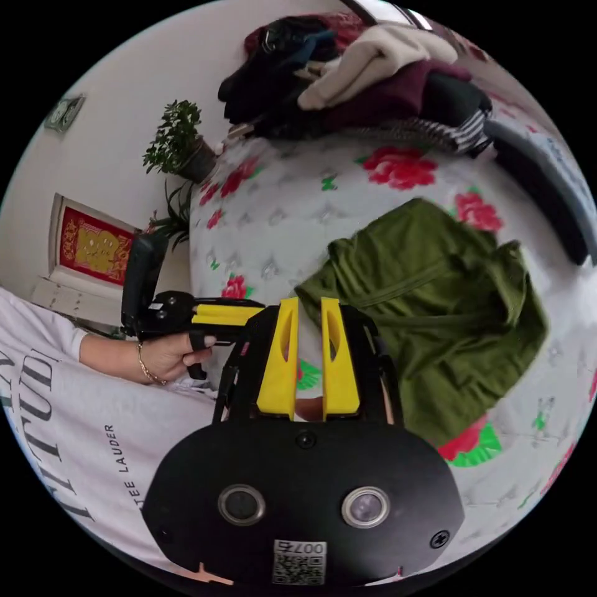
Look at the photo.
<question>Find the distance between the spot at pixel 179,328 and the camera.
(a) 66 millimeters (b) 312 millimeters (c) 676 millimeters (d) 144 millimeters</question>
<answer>(d) 144 millimeters</answer>
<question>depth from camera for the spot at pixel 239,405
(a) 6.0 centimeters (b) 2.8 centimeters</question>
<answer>(a) 6.0 centimeters</answer>
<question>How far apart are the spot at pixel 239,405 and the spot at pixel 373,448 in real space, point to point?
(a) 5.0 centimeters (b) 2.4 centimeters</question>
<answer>(a) 5.0 centimeters</answer>
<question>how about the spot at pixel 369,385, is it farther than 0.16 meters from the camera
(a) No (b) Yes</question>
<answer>(a) No</answer>
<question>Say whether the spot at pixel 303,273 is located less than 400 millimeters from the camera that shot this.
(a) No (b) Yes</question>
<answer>(b) Yes</answer>
